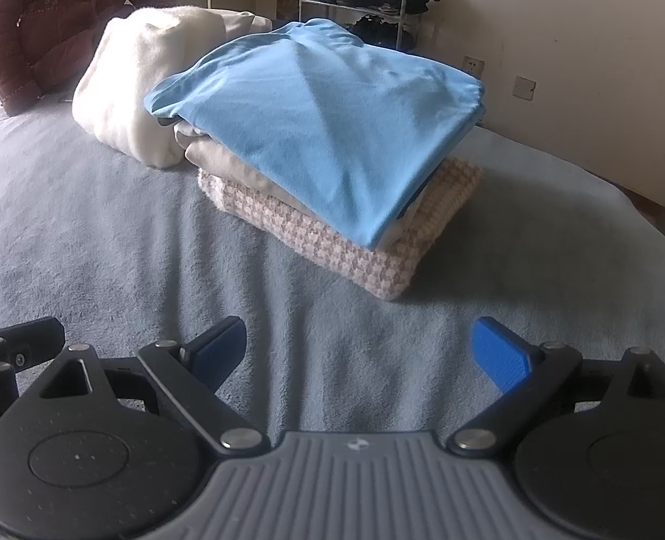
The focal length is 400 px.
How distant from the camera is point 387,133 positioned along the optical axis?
0.725ft

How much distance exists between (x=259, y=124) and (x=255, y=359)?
0.472 ft

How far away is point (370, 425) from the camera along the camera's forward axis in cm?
19.6

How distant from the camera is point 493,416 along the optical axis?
0.219 ft

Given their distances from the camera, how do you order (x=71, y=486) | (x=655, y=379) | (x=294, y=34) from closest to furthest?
1. (x=71, y=486)
2. (x=655, y=379)
3. (x=294, y=34)

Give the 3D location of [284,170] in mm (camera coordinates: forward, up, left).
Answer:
(229, 58, 29)

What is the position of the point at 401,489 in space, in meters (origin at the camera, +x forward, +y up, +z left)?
(0.051, -0.032, -0.010)

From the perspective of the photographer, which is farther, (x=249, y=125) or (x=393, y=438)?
(x=249, y=125)

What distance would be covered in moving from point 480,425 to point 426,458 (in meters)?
0.014

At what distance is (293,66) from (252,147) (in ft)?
0.286

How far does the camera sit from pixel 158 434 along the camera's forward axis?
62mm

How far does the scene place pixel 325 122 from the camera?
0.751 ft

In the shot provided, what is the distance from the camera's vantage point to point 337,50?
297mm

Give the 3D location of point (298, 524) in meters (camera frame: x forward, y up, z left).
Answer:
(0.045, -0.034, 0.005)

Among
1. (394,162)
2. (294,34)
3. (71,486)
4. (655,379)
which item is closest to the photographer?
(71,486)

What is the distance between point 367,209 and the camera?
20.0cm

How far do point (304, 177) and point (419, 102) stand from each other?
9.3 centimetres

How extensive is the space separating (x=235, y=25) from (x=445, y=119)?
31.0cm

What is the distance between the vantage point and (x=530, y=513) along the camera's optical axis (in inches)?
1.67

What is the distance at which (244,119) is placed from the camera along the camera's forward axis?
0.245 m

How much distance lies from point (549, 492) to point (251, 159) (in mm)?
233

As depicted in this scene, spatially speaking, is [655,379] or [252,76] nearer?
[655,379]

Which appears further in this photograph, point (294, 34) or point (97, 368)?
point (294, 34)
